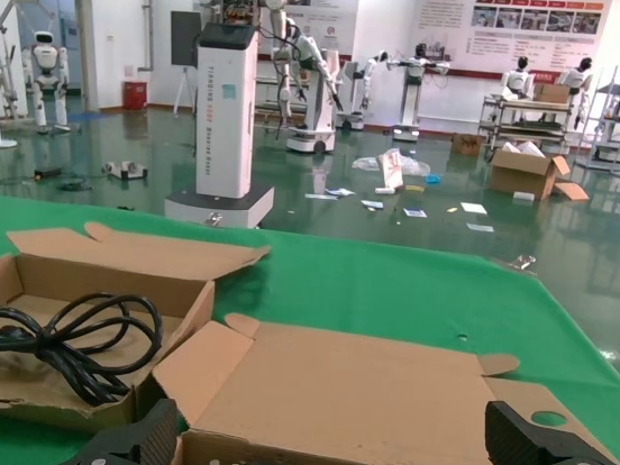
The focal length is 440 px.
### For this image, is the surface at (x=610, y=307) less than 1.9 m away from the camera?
No.

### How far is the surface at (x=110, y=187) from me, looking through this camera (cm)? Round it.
371 cm.

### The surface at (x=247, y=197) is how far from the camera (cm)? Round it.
272 cm.

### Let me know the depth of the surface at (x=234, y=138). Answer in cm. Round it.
256 cm.

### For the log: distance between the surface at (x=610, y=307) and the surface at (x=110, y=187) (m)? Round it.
3.66 m.

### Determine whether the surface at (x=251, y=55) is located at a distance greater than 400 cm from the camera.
No.

